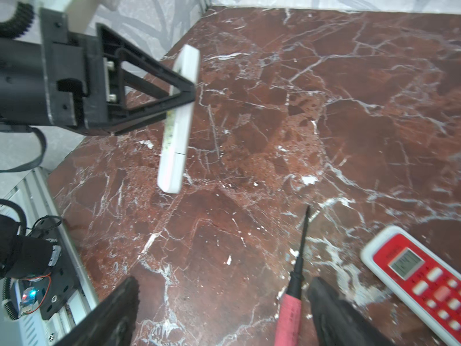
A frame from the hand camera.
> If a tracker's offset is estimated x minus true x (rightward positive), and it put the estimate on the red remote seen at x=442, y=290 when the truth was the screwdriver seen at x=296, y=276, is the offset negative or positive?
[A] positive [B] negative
A
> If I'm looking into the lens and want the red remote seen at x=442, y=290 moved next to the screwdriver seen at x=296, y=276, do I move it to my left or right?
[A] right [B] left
A
